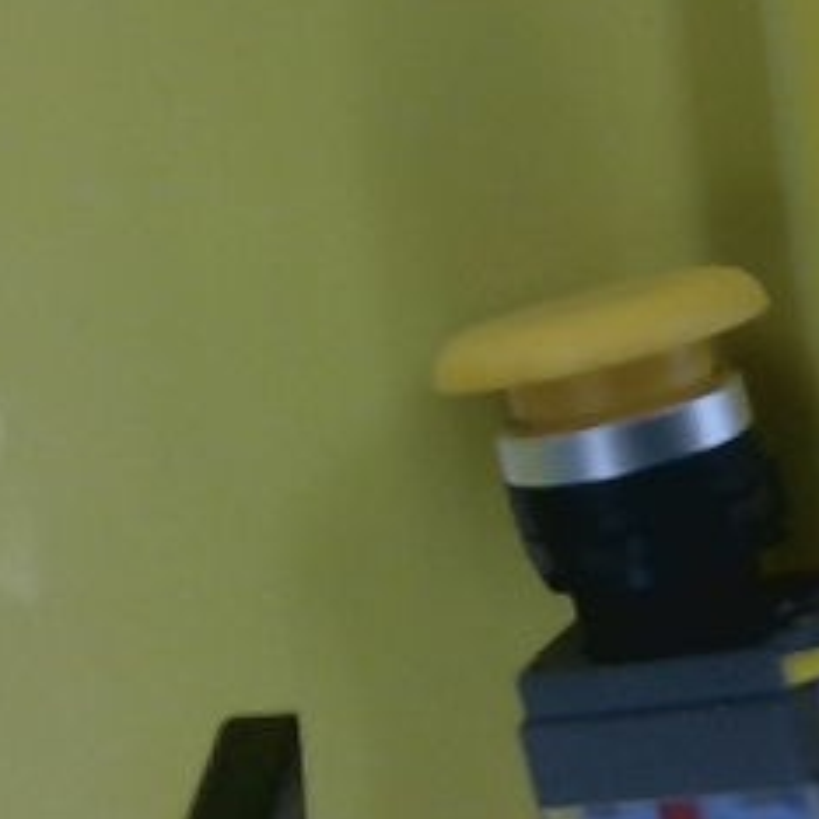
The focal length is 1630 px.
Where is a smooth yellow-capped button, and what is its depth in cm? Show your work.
Location: (621, 348)
Edge pixels: (588, 290), (620, 416)
Size in pixels = sqrt((620 - 588)^2 + (416 - 290)^2) = 130 px
Actual size: about 1.5 cm
Depth = focal length * actual size / size in pixels = 1630 * 1.5 / 130 = 18.8 cm
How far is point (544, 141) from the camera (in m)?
0.201
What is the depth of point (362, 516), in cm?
19.9
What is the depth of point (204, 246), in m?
0.195
